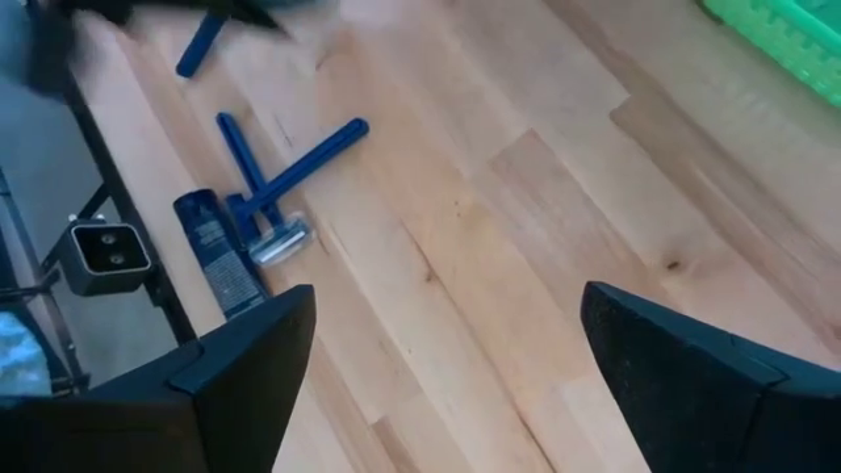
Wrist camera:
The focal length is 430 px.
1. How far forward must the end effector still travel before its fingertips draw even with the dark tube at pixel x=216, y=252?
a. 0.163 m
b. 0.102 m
a
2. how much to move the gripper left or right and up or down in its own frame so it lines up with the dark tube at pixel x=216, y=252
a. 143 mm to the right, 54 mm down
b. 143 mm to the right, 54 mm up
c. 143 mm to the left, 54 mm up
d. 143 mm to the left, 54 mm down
d
